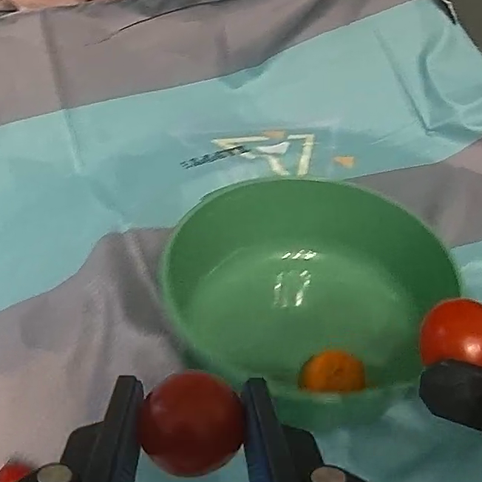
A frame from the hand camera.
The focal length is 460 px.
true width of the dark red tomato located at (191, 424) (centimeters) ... 2.7
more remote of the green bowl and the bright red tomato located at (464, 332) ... green bowl
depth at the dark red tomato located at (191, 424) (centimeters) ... 10.2
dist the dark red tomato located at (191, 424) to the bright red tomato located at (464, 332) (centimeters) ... 7.8
